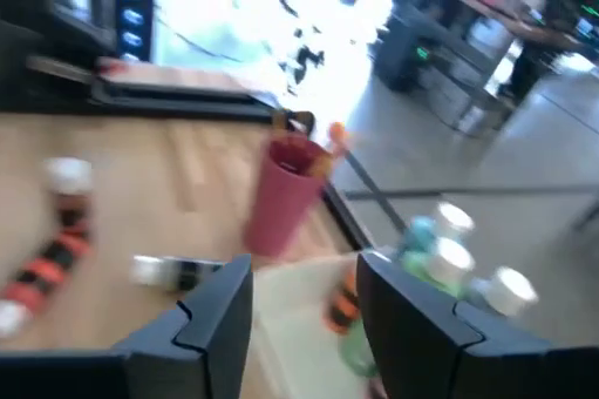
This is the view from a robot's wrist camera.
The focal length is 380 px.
Counting only the direction the gripper points, the white tray at (311,389) is ahead of the jaw tips by 6.8 in.
To face the white cap at (4,317) head-on, the hand should translate 8.8 in to the left and 5.0 in down.
Looking down the gripper's axis, the fingertips are behind the white cap at (4,317) by 5.9 in.
